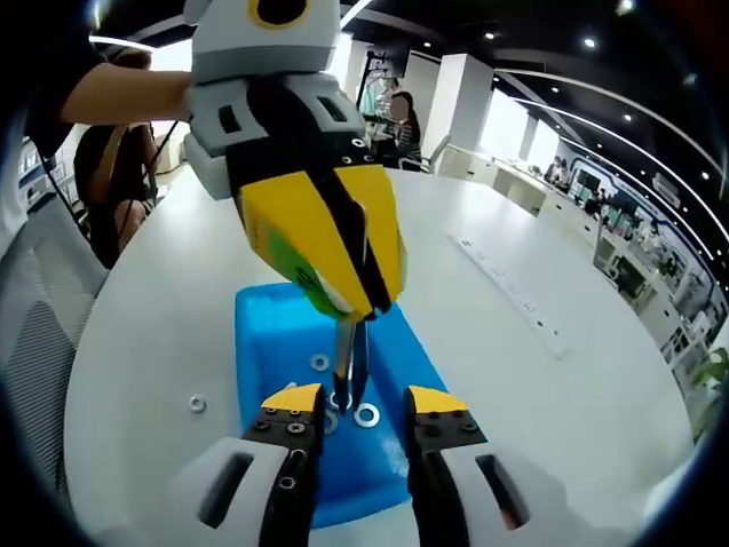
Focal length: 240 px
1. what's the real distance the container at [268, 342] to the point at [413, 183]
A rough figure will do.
632 millimetres
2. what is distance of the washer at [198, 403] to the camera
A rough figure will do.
136 millimetres
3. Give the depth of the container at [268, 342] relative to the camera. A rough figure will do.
194 millimetres
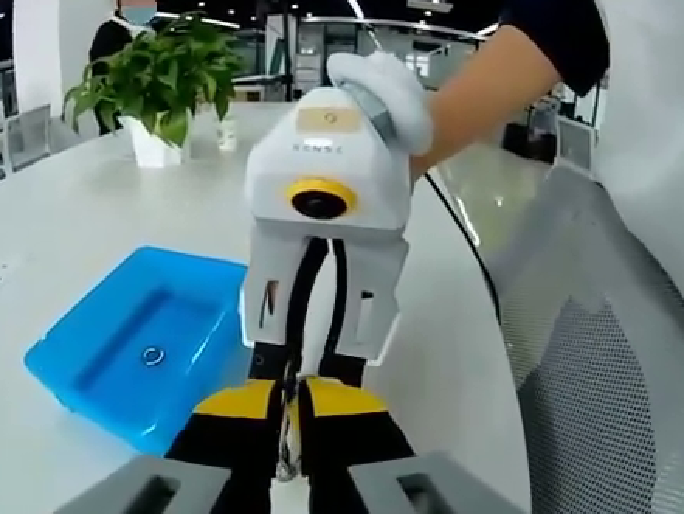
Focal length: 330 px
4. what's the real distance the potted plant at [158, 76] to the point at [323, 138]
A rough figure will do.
530 millimetres
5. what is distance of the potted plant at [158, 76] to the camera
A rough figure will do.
448 millimetres
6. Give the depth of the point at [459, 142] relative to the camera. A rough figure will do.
233 millimetres
